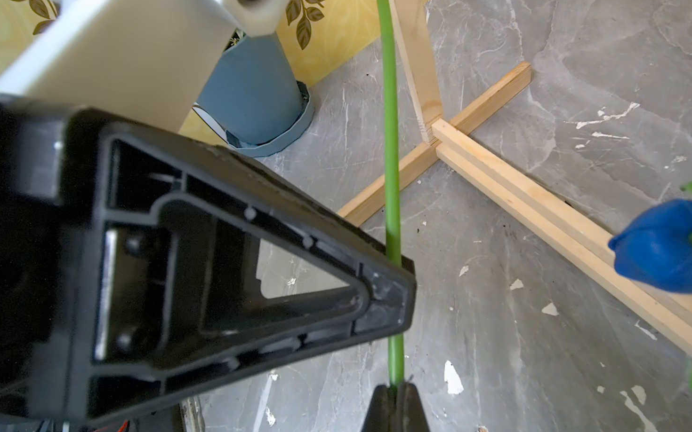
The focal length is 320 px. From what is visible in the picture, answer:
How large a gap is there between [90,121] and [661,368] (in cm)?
29.5

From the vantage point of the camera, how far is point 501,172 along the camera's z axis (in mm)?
240

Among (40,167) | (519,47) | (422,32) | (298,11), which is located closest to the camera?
(40,167)

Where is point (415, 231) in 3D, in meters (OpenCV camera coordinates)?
(0.069, 0.014, 0.300)

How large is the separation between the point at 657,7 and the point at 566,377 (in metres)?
0.415

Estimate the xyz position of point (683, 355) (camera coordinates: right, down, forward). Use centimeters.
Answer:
(21.5, 8.3, 17.4)

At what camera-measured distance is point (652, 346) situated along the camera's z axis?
0.598 feet

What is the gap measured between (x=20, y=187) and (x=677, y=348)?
311mm

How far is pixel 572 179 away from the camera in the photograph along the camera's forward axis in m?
0.262

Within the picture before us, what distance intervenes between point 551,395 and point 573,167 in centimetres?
18.6

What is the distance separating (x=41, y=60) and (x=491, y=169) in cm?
25.0

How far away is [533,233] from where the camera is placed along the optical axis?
0.252 meters

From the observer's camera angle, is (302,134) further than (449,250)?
Yes

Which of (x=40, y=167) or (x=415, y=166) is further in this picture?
(x=415, y=166)

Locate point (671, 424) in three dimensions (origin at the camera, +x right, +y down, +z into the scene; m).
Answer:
(0.192, 0.116, 0.161)

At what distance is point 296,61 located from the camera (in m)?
0.534

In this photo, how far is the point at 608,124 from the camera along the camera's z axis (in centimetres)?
27.5

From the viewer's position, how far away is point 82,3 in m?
0.089

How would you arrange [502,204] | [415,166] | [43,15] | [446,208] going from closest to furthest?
[502,204], [446,208], [415,166], [43,15]

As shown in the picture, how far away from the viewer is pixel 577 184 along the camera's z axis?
10.15 inches

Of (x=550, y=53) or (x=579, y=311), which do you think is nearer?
(x=579, y=311)

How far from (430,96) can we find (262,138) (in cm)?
24.5

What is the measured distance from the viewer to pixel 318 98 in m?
0.480
